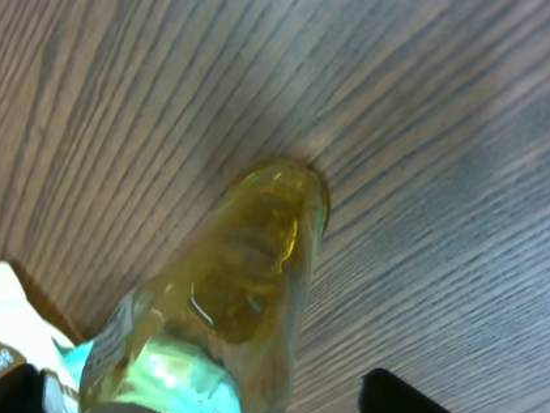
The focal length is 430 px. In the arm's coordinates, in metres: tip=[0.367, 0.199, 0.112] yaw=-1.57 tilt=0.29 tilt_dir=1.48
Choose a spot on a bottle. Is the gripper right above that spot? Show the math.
Bottle: at (190, 358)
Spot straight below the gripper: (288, 213)
Error right in the image ≈ 0.000 m
Error up in the image ≈ 0.020 m, ignoring height (the point only appears below the landing spot because of the viewpoint)
Image right, in the arm's axes = (cos(yaw), sin(yaw)) = (cos(-1.57), sin(-1.57)) = (0.001, -1.000)
Image up, in the arm's axes = (-sin(yaw), cos(yaw)) = (1.000, 0.001)
Move = error right × image right + error up × image up = 0.000 × (0.001, -1.000) + 0.020 × (1.000, 0.001) = (0.020, 0.000) m
New position = tip + move = (0.367, 0.199) + (0.020, 0.000) = (0.387, 0.199) m
Distance to move = √(0.020² + 0.000²) = 0.02000 m
Lined up (within 0.02 m)? 0.02000 ≥ 0.02, so no
